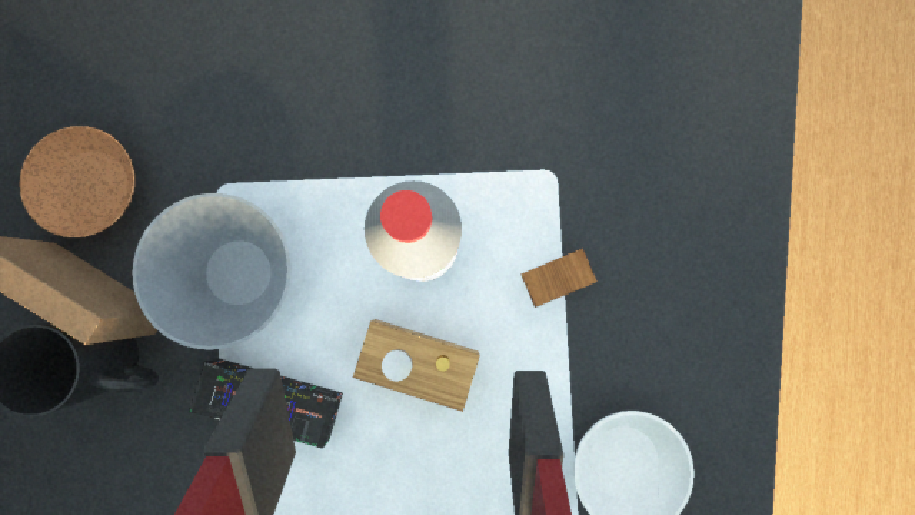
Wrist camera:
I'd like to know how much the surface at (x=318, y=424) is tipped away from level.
0 deg.
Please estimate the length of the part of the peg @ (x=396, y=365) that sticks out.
0.011 m.
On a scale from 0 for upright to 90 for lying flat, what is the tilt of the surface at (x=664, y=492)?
40 deg.
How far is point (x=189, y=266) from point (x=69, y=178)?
0.154 m.
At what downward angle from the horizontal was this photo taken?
86 deg.
